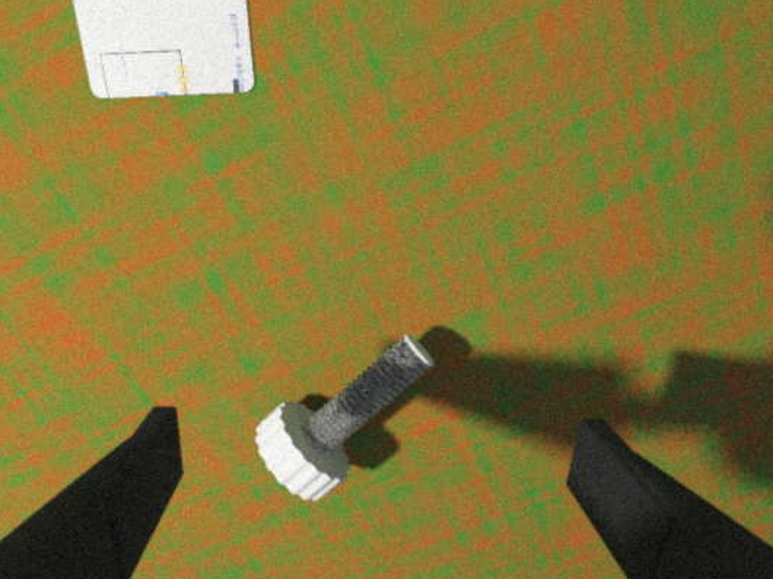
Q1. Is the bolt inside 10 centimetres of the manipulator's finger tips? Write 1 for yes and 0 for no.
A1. 1

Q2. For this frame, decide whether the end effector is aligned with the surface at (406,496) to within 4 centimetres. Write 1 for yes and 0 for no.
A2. 0

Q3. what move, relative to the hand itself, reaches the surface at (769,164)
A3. 14.3 centimetres right, 6.6 centimetres up and 8.1 centimetres forward.

